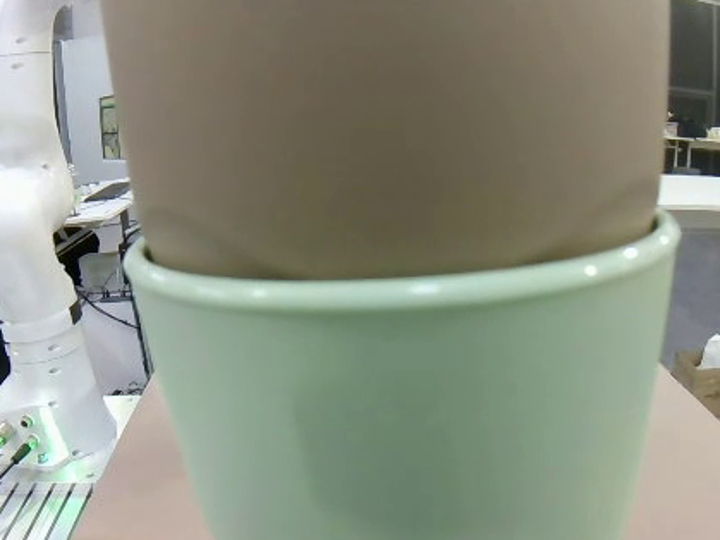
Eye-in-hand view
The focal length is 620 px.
Pixel 73,293 lies at roughly 77.6 cm from the camera.
Of pixel 440,413 and pixel 710,38, the one with the larger depth is pixel 710,38.
Relative to the camera, pixel 360,447 sits at a depth of 6.2 cm.
